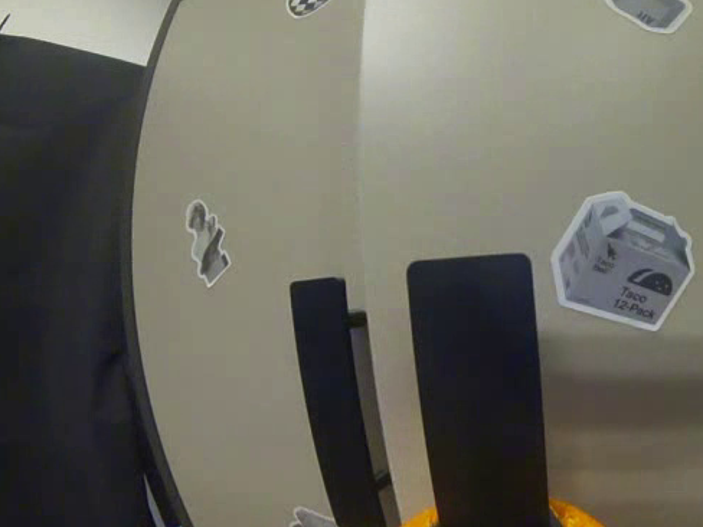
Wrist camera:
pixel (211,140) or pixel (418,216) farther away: pixel (211,140)
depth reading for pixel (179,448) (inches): 13.3
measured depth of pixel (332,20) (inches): 10.4
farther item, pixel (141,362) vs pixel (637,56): pixel (141,362)
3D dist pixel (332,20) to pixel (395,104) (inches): 6.0
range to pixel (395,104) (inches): 6.5
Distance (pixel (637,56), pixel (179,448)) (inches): 16.0
